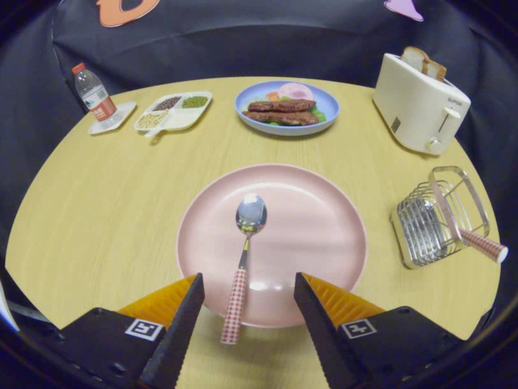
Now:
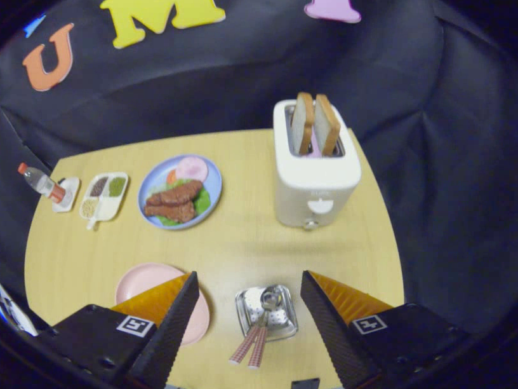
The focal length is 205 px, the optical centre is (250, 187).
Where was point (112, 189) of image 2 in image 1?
[187, 104]
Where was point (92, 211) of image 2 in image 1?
[155, 123]
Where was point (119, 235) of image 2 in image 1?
[195, 146]
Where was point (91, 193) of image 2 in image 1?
[155, 109]
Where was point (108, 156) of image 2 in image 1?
[176, 87]
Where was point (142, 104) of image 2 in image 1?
[226, 46]
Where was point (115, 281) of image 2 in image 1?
[174, 205]
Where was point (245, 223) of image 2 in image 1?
[366, 141]
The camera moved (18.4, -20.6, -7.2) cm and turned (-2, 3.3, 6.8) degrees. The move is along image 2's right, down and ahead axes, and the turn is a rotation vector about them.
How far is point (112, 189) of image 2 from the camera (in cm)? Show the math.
Same point in image 1: (187, 104)
Lens distortion: too large to triangulate
Depth by eye ≈ 45.0 cm
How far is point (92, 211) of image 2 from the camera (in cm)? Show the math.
Same point in image 1: (155, 123)
Lens distortion: too large to triangulate
Depth by eye ≈ 41.6 cm
